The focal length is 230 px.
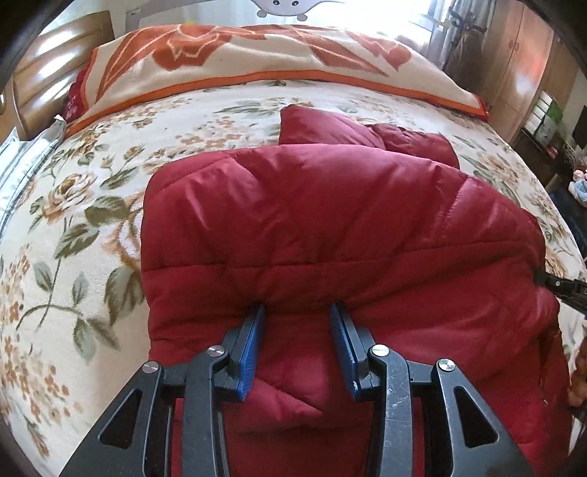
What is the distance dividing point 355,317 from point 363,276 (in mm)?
22

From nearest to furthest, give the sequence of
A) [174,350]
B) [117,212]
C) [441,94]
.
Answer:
[174,350] → [117,212] → [441,94]

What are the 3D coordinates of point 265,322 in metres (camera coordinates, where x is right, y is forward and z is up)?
(-0.015, 0.113, -0.039)

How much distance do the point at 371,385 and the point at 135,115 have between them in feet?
2.121

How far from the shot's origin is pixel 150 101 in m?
0.438

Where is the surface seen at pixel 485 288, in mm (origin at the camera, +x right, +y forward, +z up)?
(118, 103, -26)

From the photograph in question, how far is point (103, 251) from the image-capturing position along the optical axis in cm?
17.1

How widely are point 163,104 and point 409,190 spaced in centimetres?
59.8

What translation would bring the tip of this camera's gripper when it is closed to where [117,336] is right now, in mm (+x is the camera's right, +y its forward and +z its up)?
(-146, 4, -39)

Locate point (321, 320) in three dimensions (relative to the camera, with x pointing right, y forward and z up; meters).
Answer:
(0.013, 0.114, -0.038)

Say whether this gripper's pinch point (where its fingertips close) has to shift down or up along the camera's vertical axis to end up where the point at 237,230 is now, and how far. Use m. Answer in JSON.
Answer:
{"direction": "up", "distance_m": 0.042}

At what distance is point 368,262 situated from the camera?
0.345 feet

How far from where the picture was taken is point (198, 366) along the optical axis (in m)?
0.066

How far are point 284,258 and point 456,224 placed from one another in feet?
0.317

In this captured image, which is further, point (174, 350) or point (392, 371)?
point (174, 350)

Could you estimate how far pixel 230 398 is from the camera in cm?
6.4

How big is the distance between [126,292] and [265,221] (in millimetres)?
152

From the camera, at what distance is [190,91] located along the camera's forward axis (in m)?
0.468

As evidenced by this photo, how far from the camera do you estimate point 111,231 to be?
186 millimetres

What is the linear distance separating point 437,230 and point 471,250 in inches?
1.16

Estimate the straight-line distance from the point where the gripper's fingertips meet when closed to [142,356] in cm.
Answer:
12.6

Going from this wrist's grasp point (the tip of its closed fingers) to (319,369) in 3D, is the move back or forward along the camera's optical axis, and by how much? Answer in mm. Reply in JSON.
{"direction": "back", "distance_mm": 33}

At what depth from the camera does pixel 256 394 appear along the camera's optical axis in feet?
0.290

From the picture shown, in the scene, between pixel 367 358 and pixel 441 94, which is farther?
pixel 441 94

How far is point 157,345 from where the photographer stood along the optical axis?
101mm

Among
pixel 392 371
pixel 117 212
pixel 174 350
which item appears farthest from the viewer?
pixel 117 212

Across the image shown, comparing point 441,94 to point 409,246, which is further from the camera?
point 441,94
